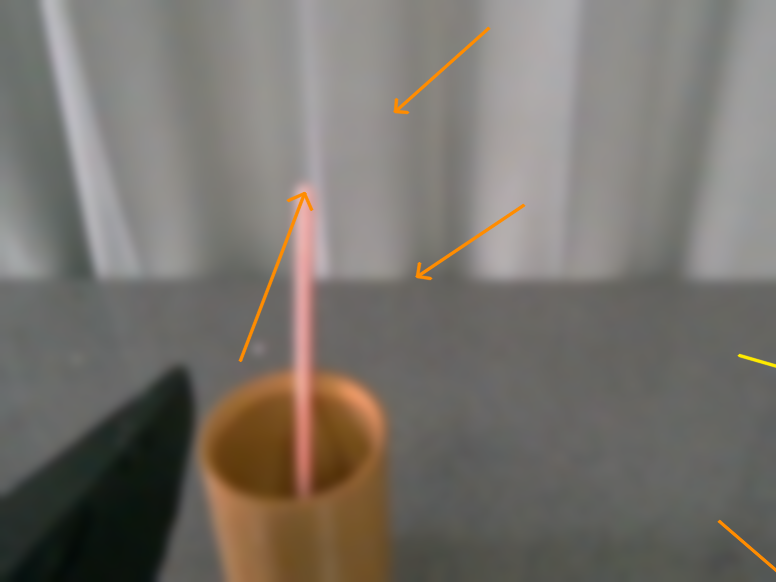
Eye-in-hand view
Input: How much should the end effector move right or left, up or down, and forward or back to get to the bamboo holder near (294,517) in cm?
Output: left 5.6, down 16.9 and forward 10.9
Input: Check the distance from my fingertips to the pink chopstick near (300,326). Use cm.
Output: 24.3
